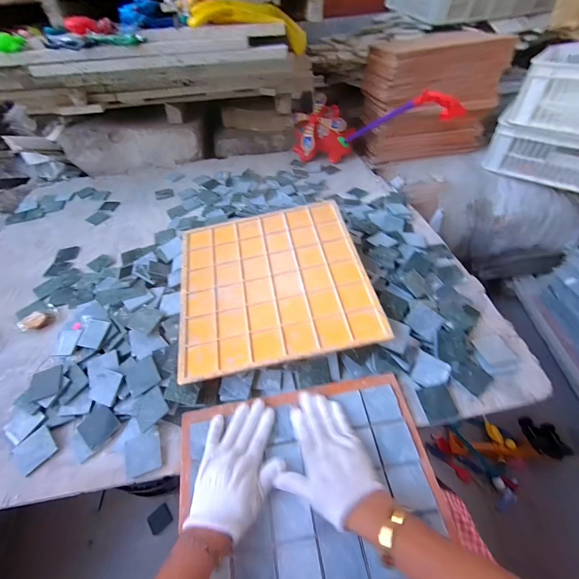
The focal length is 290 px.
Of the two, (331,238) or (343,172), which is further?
(343,172)

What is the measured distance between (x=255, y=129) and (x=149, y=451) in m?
1.139

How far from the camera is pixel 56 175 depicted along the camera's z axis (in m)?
1.133

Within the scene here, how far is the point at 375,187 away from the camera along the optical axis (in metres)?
0.870

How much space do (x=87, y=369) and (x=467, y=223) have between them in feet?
3.537

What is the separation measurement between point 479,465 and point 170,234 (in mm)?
1038

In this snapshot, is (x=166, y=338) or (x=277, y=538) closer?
(x=277, y=538)

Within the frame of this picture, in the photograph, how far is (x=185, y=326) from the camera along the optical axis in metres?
0.501

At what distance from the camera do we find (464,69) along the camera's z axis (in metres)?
0.844

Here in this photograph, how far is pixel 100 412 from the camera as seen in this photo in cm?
47.1

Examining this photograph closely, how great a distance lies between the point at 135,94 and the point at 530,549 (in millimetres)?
1638

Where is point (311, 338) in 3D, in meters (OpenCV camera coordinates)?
(0.033, 0.075, 0.456)

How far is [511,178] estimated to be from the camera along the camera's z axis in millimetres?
918

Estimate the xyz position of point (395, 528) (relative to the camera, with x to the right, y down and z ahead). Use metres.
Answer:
(0.112, 0.255, 0.317)

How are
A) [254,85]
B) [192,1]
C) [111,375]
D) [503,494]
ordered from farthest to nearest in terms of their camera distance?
[254,85], [503,494], [192,1], [111,375]

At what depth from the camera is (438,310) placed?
20.16 inches

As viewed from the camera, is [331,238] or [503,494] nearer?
[331,238]

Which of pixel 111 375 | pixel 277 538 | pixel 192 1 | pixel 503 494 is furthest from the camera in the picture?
pixel 503 494

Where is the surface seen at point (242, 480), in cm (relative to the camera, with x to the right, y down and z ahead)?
(-5.9, 24.0, 36.9)

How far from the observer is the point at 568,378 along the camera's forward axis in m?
0.909

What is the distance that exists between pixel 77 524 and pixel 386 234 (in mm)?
1102

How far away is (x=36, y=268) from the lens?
71.8 cm

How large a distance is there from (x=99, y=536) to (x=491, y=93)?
1.647 metres
